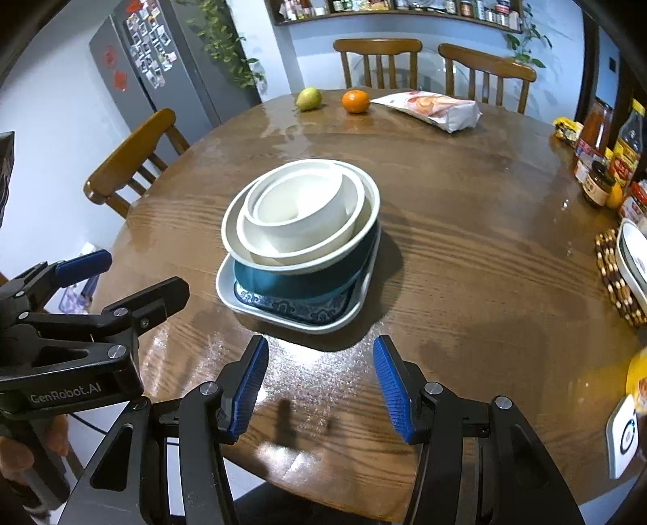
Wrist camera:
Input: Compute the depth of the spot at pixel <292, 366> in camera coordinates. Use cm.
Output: Approximately 20.5 cm.
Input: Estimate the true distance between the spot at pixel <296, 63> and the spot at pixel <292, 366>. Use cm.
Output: Approximately 169.3 cm.
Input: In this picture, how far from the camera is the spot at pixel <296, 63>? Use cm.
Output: Approximately 113.0 cm.
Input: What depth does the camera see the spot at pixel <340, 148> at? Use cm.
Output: Approximately 38.0 cm.
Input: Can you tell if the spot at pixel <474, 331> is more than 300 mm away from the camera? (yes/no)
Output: No.
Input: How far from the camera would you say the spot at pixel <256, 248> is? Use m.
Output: Approximately 0.195 m.
